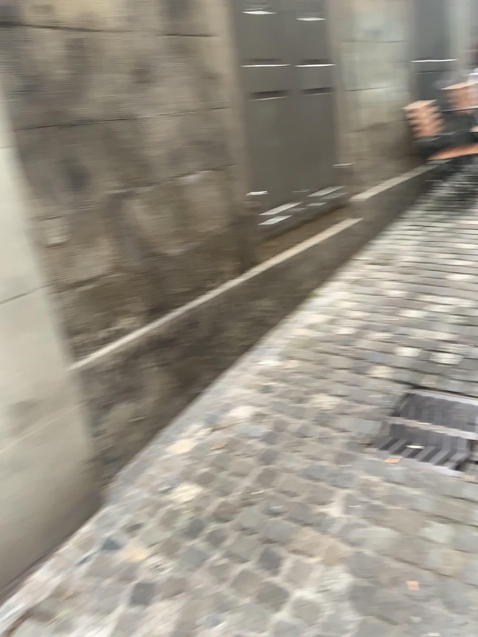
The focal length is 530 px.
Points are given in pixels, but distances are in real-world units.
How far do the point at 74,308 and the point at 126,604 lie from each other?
1043 mm

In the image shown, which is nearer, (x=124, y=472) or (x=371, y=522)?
(x=371, y=522)

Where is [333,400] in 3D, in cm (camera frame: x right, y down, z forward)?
(45, 42, 248)

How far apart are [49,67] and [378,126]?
10.4ft

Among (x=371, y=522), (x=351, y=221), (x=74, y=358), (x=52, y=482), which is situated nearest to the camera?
(x=371, y=522)

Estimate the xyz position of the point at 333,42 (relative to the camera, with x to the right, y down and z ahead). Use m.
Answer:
(0.65, -1.83, 3.60)

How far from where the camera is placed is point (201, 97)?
8.40 feet

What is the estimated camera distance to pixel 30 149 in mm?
1846

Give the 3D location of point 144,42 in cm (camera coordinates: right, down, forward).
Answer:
(-39, -114, 223)

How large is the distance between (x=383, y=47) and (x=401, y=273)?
206 centimetres

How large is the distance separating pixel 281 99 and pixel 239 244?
3.11ft

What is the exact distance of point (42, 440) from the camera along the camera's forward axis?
1.87 meters

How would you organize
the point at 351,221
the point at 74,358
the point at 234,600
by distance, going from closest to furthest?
the point at 234,600
the point at 74,358
the point at 351,221

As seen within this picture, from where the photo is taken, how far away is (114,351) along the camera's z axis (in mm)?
2230

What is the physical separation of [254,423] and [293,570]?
0.81 meters

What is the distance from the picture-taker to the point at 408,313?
122 inches

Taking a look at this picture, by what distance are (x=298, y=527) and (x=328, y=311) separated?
1.66 meters

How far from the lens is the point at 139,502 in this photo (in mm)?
2107

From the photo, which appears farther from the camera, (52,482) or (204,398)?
(204,398)

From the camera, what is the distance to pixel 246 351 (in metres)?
2.97

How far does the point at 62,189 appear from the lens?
197 cm

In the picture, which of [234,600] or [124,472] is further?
[124,472]

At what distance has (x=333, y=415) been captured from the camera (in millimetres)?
2383
